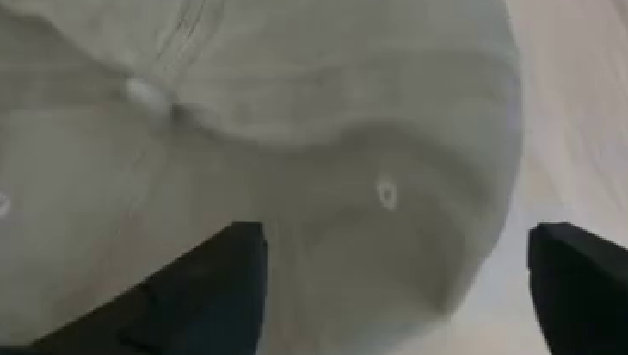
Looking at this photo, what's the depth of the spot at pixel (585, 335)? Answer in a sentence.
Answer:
It's roughly 8.4 cm from the lens.
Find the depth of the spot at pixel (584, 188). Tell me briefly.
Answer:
Roughly 20.1 cm from the viewpoint.
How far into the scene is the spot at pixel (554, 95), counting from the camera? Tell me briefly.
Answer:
Looks like 19.3 cm.
